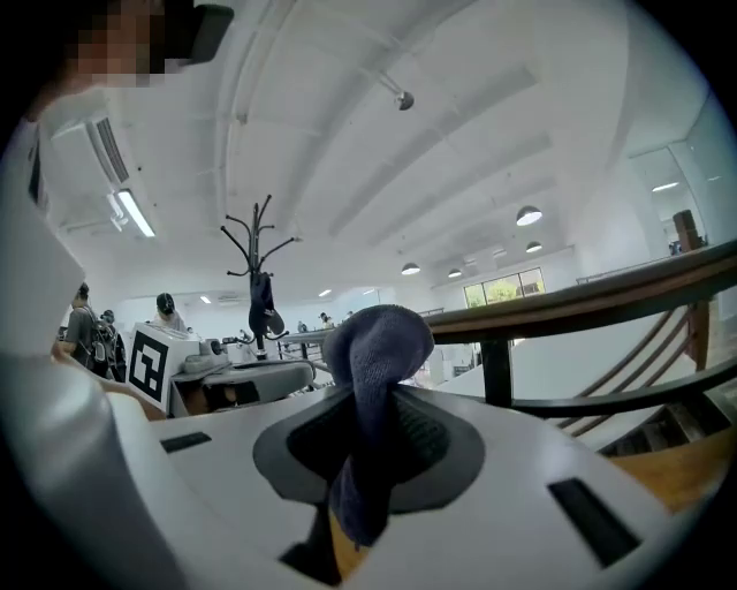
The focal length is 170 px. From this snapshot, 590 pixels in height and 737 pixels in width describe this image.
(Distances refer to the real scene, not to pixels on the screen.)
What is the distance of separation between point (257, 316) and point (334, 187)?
4133 millimetres

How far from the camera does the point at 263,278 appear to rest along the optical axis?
29.64 inches

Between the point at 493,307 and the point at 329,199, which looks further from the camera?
the point at 329,199

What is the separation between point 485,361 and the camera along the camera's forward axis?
1.122ft

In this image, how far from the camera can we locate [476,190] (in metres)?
3.842

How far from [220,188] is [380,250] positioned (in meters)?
5.464

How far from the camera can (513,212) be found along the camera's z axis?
14.135 feet

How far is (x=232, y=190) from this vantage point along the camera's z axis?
9.221 ft

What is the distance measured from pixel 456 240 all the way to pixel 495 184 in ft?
8.426

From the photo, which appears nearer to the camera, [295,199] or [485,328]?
[485,328]

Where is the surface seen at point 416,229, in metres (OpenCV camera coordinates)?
(1.656, -2.412, 5.630)

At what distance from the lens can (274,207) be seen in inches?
149.58

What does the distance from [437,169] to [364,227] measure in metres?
2.764

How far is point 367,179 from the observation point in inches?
146.66

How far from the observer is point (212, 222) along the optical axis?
131.30 inches

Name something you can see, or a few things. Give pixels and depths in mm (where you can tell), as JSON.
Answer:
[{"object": "cloth", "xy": [374, 352], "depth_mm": 101}, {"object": "black coat stand", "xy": [259, 271]}]

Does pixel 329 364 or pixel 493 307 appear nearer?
pixel 329 364

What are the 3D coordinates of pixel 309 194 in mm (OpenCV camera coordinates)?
(-1431, -2578, 3740)
